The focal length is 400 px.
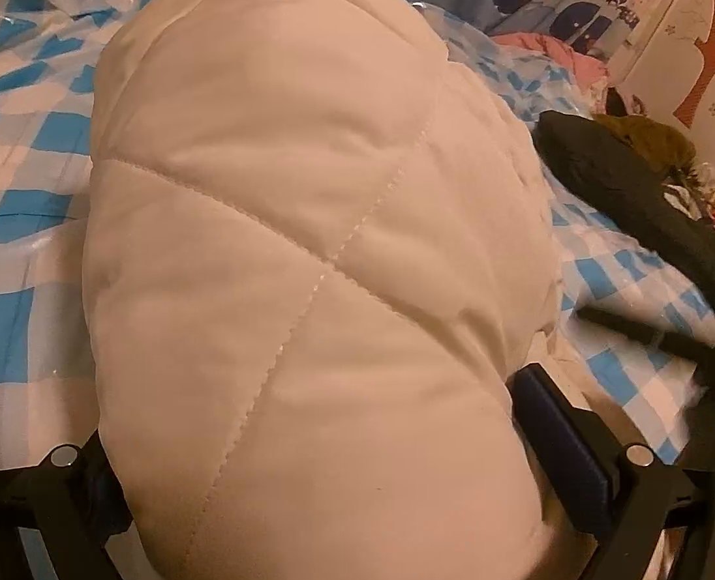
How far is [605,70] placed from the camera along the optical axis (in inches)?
45.42

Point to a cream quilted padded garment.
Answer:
[284, 197]

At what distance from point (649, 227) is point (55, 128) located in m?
0.897

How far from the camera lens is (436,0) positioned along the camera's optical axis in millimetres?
901

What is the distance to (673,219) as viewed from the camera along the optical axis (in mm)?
653

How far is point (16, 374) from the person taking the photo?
0.464 ft

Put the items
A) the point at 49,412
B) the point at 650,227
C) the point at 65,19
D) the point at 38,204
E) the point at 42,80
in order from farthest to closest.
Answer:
1. the point at 650,227
2. the point at 65,19
3. the point at 42,80
4. the point at 38,204
5. the point at 49,412

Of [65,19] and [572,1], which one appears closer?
[65,19]

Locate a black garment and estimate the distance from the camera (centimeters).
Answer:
(611, 172), 66.9 centimeters

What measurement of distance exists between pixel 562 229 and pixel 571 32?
46.24 inches

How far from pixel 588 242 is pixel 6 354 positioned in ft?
1.990

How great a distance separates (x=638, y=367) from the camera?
348 millimetres

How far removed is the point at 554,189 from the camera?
628 mm

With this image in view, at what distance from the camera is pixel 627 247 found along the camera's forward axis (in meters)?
0.561

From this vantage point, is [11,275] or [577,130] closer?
[11,275]

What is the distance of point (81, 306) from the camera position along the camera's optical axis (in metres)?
0.179

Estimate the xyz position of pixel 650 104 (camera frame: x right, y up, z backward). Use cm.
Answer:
(125.9, 75.0, -123.4)

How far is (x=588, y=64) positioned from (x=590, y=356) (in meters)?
1.349

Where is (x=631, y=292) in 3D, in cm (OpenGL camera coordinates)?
(36.1, -1.1, -44.3)
